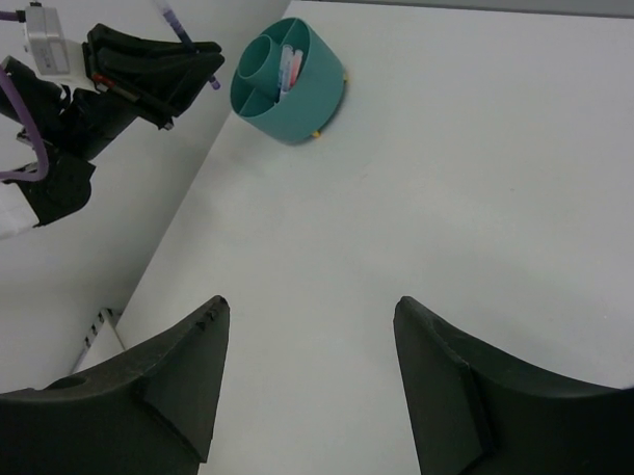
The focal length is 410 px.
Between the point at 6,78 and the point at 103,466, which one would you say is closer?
the point at 103,466

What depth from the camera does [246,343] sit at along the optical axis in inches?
21.76

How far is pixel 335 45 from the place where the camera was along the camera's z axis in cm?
61.8

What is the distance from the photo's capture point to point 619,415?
0.143 ft

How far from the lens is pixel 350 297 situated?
471 millimetres

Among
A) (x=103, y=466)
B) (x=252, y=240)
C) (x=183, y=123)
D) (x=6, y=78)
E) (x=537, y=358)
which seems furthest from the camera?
(x=183, y=123)

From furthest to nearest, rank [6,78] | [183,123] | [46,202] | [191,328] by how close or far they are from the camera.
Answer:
1. [183,123]
2. [46,202]
3. [6,78]
4. [191,328]

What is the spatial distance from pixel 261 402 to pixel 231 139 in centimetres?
44.1

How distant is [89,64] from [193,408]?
0.402 m

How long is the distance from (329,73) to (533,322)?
14.83 inches

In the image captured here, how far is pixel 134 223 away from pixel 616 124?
77.9 cm

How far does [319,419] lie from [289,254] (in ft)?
0.691

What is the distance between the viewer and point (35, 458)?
0.051 m

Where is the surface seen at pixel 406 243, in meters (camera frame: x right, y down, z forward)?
(0.098, 0.007, 0.447)

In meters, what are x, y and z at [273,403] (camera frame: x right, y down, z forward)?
(-0.053, 0.203, 0.495)

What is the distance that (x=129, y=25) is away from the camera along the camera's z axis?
66.7 centimetres

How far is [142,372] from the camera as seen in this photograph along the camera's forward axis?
0.079m

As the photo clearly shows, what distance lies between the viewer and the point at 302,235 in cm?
54.7

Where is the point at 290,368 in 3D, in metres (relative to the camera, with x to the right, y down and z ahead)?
(-0.032, 0.159, 0.495)

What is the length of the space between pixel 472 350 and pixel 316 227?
447mm

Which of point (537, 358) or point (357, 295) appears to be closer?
point (537, 358)

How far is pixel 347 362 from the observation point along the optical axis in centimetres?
44.9

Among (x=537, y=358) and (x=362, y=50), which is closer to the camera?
(x=537, y=358)
